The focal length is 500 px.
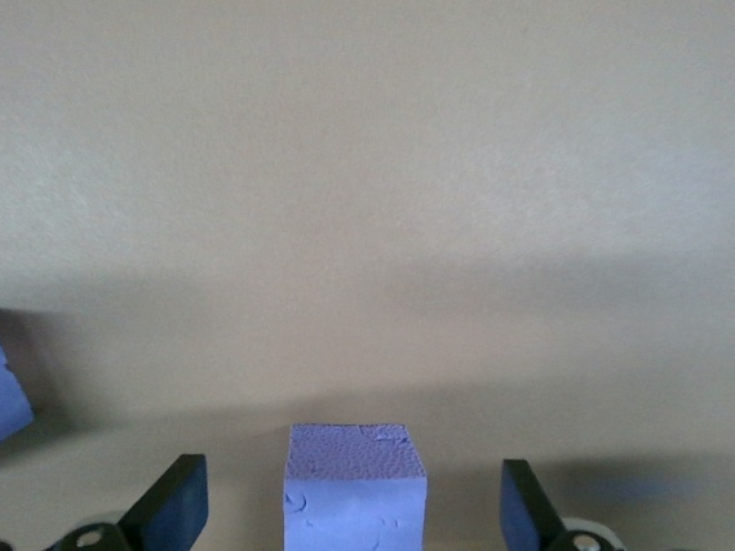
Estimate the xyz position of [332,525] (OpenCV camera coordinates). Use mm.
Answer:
(-14, 102, 200)

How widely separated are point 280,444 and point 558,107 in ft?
0.749

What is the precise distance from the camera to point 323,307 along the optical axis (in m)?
0.256

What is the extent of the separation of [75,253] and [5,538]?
145mm

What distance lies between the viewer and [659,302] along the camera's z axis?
0.902 ft

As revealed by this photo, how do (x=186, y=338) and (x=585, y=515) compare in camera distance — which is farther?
(x=585, y=515)

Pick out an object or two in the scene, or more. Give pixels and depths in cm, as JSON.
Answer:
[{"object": "purple block", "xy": [354, 509], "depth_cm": 20.0}]

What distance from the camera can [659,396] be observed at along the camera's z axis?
279 mm

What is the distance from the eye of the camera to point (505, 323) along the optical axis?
0.266m

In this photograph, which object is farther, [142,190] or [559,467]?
[559,467]

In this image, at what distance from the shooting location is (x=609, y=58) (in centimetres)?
26.2

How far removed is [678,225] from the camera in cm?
27.3

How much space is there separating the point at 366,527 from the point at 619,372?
0.554 feet

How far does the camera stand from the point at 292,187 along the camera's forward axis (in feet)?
0.820

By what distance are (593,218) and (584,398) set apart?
0.329 ft

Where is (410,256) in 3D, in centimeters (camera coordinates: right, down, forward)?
(2.2, -1.0, 25.8)

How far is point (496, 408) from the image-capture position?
0.883 feet
